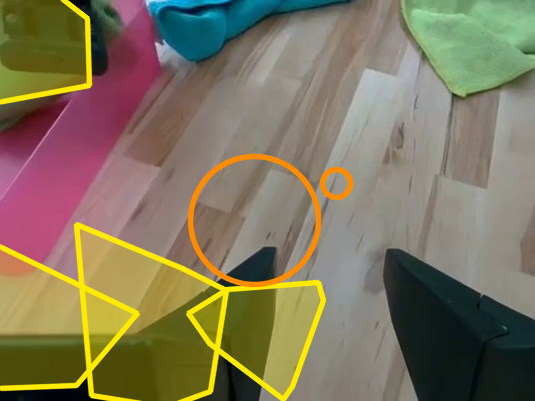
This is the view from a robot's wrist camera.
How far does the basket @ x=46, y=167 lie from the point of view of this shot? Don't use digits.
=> twenty-four centimetres
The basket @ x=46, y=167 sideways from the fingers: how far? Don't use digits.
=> left: nineteen centimetres
